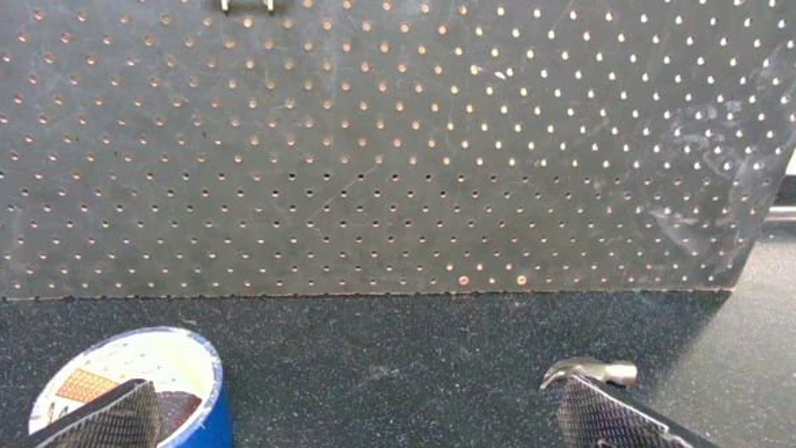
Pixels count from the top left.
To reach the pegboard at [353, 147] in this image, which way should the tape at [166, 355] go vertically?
up
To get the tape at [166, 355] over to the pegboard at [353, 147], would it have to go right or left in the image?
right
